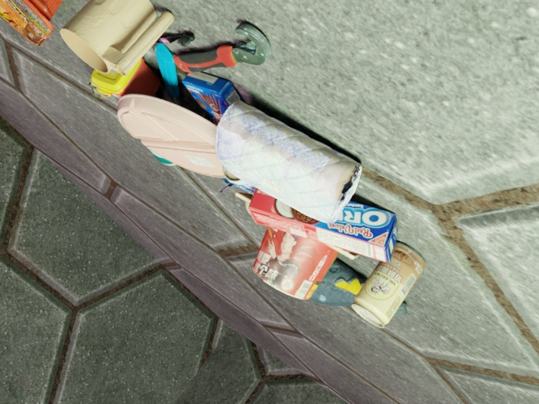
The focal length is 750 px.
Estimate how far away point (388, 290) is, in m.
1.057
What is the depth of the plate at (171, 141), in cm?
118.7
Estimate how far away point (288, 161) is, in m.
0.963
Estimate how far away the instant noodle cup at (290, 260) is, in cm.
124.3
